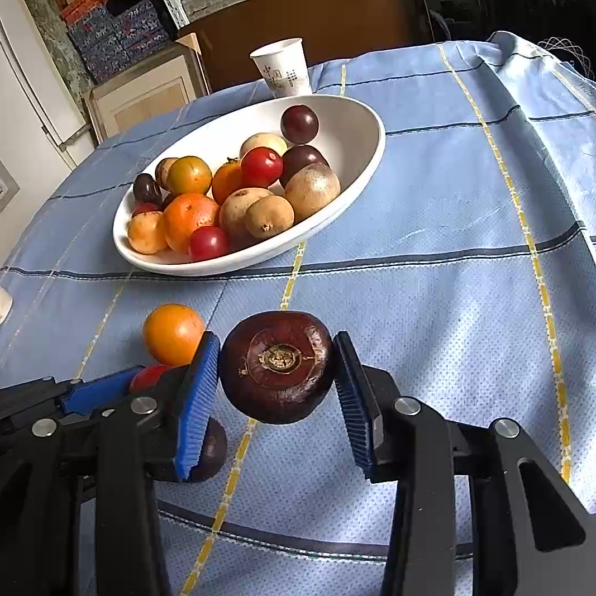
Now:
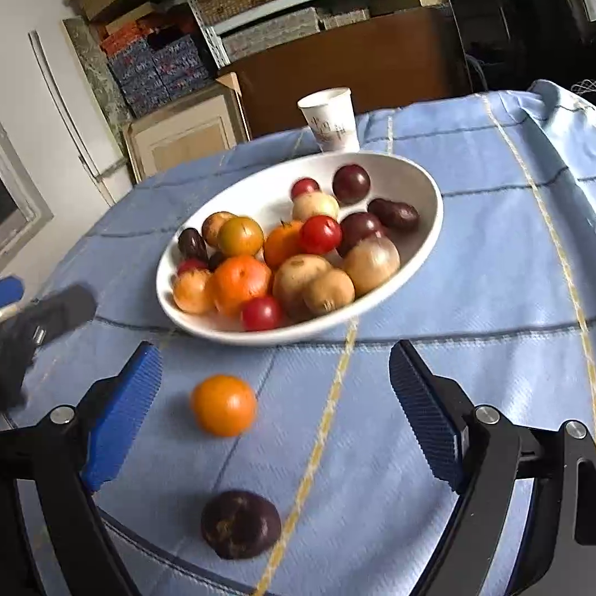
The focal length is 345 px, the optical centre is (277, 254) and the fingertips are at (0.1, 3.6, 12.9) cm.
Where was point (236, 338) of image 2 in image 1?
[184, 267]
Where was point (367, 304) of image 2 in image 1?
[308, 227]
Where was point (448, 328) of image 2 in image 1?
[393, 251]
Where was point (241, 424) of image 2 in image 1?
[189, 349]
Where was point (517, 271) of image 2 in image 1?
[464, 199]
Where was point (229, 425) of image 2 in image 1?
[178, 351]
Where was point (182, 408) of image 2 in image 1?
[136, 343]
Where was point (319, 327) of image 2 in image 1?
[261, 251]
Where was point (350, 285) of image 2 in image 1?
[289, 209]
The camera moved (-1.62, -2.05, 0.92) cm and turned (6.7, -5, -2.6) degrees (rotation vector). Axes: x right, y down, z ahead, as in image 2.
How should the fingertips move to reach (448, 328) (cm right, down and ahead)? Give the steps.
In image 1: (393, 251)
Lens distortion: too large to triangulate
Depth by eye: about 19.5 cm
Right of the camera: about 10.8 cm
Down from the camera: about 4.7 cm
From the fingertips = (right, down, depth) - fingertips = (10.8, 4.7, 19.5) - (0.1, 3.6, 12.9) = (10.7, 1.1, 6.6) cm
Is that point where the fingertips would close? no
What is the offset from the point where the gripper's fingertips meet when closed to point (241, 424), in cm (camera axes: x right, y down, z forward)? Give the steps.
In image 1: (189, 349)
Lens distortion: too large to triangulate
Depth by eye: about 17.6 cm
Right of the camera: about -2.0 cm
Down from the camera: about 9.6 cm
From the fingertips = (right, down, depth) - fingertips = (-2.0, 9.6, 17.6) - (0.1, 3.6, 12.9) = (-2.1, 6.0, 4.7) cm
Is that point where the fingertips would close? no
